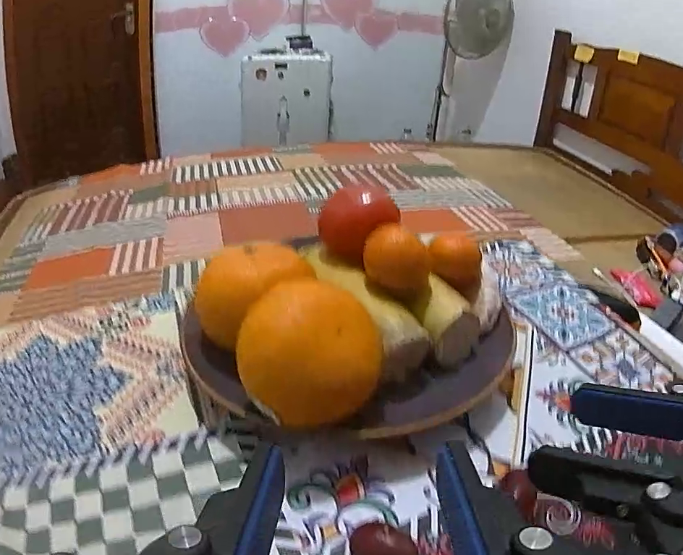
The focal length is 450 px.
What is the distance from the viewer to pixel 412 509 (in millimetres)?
173

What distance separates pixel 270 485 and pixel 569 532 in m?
0.148

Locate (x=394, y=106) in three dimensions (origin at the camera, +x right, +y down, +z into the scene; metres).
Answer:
(0.267, -0.905, 2.214)

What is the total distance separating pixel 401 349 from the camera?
210 millimetres

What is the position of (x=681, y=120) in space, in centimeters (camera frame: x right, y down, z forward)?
(103.2, -53.7, 102.1)

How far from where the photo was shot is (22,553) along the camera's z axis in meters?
0.133

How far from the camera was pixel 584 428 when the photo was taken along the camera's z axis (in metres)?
0.214

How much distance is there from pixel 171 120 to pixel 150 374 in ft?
6.514

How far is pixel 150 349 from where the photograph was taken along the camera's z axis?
26.5 cm

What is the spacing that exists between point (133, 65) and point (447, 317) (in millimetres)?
2618

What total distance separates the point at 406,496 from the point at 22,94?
2.896m

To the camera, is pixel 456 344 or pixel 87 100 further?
pixel 87 100

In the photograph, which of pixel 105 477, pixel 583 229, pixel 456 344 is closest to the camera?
pixel 105 477

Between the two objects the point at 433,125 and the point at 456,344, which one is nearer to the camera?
the point at 456,344

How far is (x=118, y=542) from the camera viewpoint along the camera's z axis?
15.0 centimetres

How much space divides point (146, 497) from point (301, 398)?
92 millimetres

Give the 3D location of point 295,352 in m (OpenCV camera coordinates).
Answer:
(-0.018, 0.028, 0.167)

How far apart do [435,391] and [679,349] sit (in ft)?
1.656

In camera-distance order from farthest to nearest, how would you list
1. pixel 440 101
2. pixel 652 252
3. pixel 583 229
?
pixel 440 101 > pixel 583 229 > pixel 652 252

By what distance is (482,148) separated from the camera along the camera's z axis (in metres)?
1.524

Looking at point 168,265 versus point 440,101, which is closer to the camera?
point 168,265

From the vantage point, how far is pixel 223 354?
0.235 metres

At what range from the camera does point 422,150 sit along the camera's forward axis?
1392 mm
